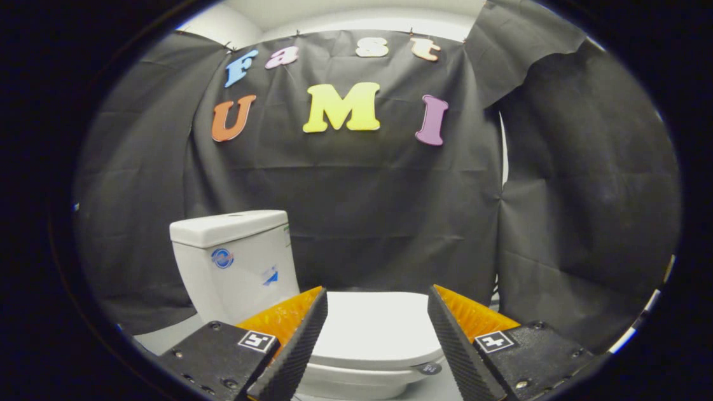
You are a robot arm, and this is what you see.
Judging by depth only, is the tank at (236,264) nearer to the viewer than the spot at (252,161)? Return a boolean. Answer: true
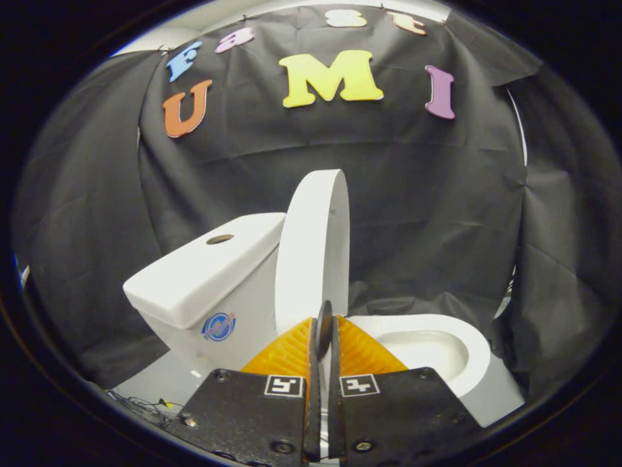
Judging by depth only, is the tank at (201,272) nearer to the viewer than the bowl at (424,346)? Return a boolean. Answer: true
